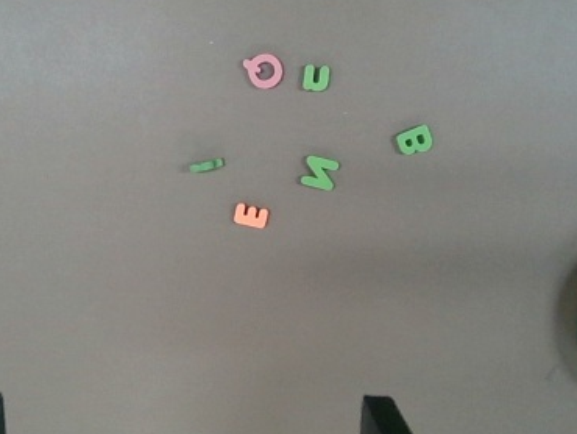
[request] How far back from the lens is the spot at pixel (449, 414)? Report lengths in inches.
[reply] 26.5
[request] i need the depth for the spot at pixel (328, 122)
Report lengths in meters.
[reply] 0.602
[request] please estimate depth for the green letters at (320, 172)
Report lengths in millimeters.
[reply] 606
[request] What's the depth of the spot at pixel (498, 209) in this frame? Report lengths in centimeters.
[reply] 63.1
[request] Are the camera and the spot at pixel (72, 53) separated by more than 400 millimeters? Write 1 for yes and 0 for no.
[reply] 1
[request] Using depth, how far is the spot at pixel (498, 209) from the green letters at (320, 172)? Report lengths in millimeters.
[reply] 183
